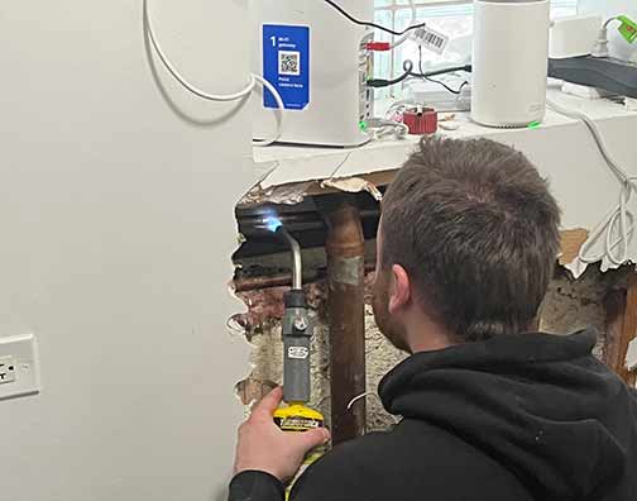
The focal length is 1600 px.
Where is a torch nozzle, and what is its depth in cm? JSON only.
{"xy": [295, 258], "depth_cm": 223.4}
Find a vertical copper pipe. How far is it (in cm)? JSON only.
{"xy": [346, 323], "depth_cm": 228.8}
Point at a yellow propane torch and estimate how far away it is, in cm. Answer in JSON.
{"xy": [297, 353], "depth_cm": 217.3}
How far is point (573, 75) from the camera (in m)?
2.506
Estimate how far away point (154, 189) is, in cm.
207.9
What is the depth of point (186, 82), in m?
2.046
